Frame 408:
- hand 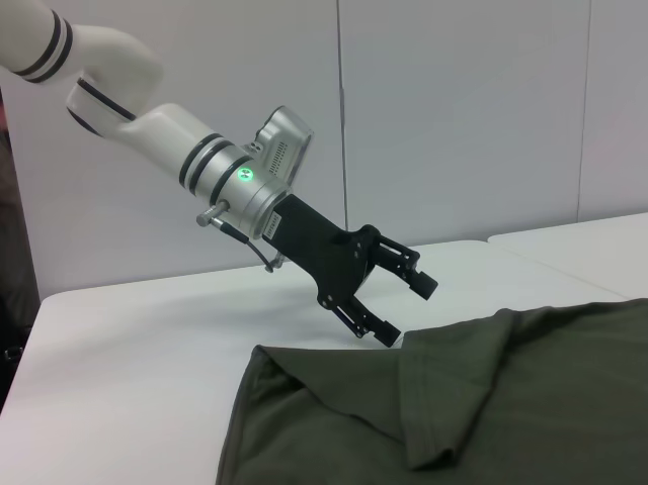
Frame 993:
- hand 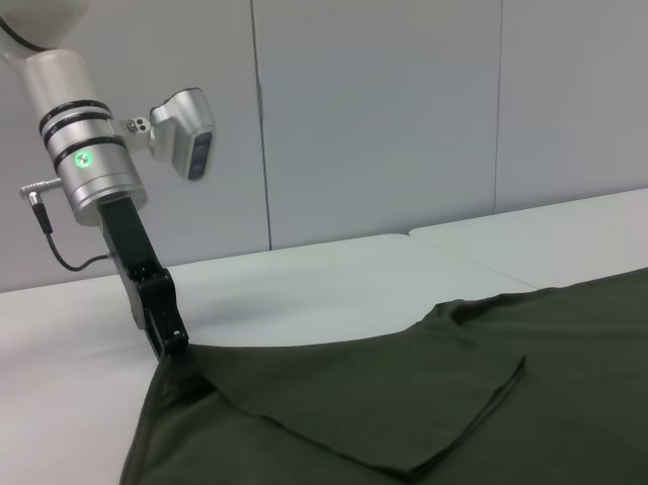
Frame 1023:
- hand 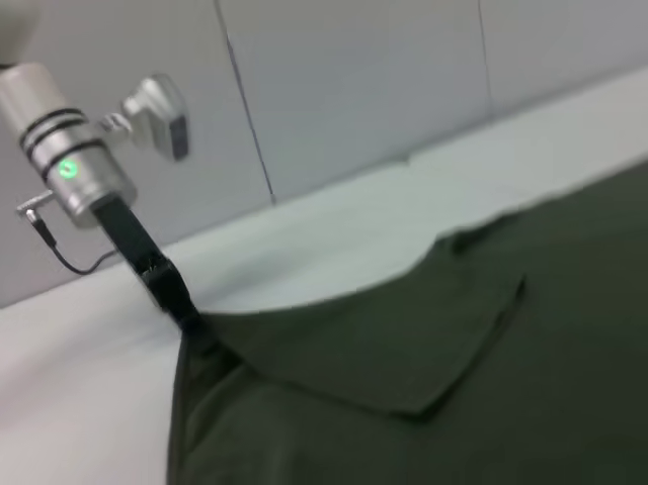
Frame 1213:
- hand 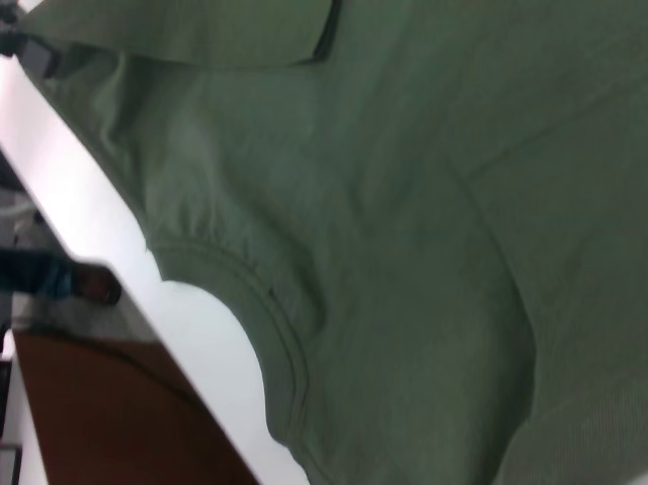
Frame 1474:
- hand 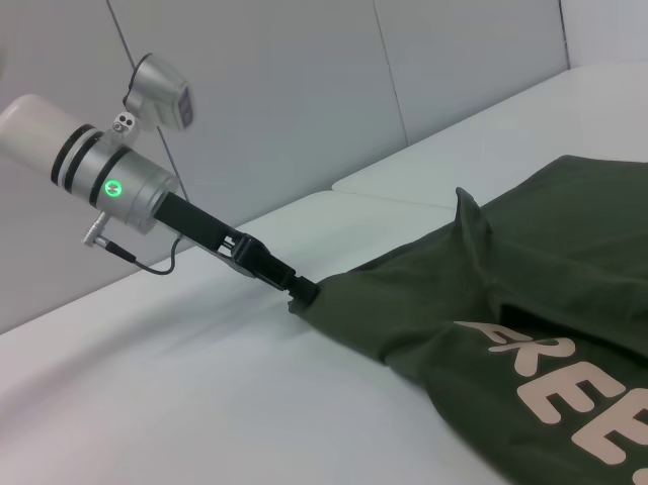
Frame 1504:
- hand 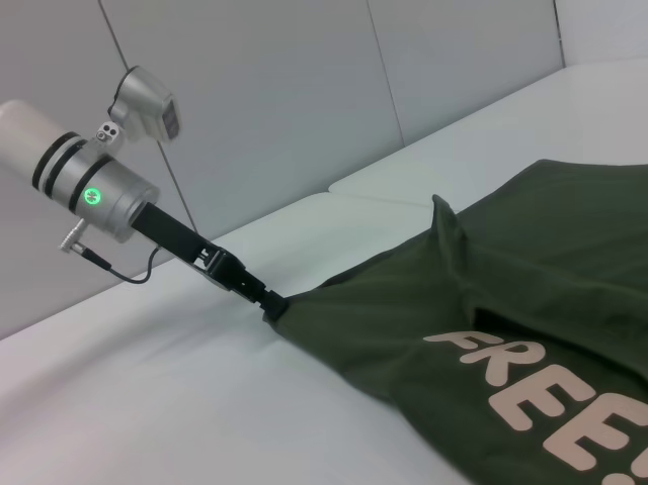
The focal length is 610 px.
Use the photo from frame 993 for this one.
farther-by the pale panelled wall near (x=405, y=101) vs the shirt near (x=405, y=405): 46.0cm
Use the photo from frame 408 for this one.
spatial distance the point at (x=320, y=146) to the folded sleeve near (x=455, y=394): 45.8cm
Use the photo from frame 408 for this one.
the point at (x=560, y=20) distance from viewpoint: 89.9cm
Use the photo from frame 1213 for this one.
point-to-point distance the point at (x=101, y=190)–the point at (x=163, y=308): 12.2cm
